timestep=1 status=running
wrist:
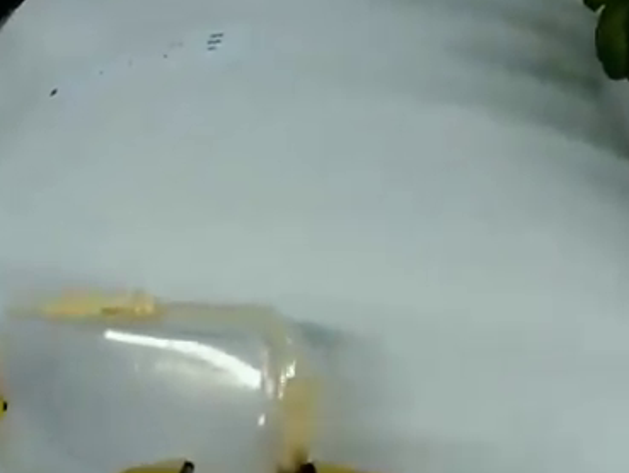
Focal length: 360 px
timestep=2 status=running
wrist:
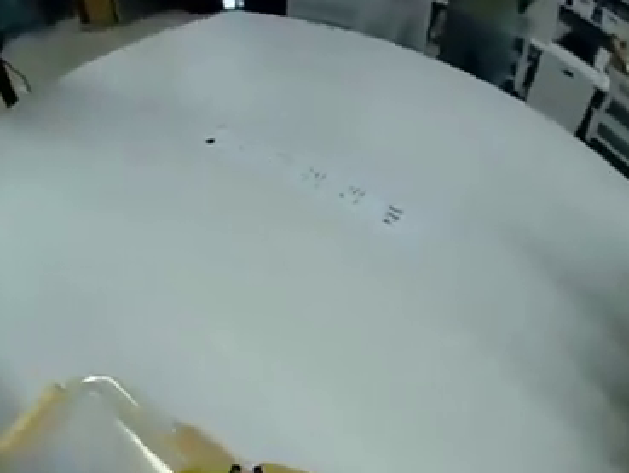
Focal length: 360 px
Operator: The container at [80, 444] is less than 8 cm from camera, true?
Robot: nope
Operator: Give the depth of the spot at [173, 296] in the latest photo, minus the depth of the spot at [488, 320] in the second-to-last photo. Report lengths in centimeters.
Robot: 6.4 cm
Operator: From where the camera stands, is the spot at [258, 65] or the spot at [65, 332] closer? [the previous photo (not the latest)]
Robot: the spot at [65, 332]
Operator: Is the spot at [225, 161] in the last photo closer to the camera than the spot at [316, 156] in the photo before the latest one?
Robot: nope
